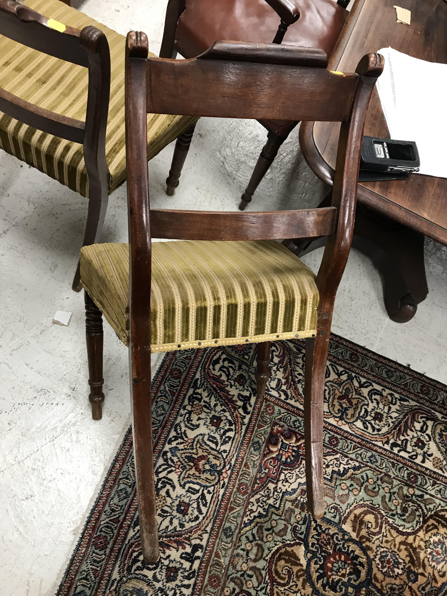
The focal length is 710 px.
### Between the table pedestal at (385, 257) and the green striped upholstery at (208, 292), how far is it, in feet? No need to be exact.
Around 3ft.

### Between the tapered chair leg at (144, 453) and the chair back top rail at (245, 101), how far is it, in feet? No need to be exact.
Around 2ft.

### Between the black electronic device at (387, 159) and the spot at pixel (213, 502), how far is it, in feet? No need to be exact.
Around 3ft.

### Between the spot at pixel (37, 26) and the spot at pixel (416, 411), how far is it, in feet? No need to be exact.
Around 5ft.

### Depth ordering question: the chair back top rail at (245, 101) in front of the tapered chair leg at (144, 453) relative to the camera? Answer yes or no.
Yes.

### Compute the depth of the table pedestal at (385, 257) in camera coordinates. (in feet) No need to be exact.
The table pedestal at (385, 257) sits about 7ft away.

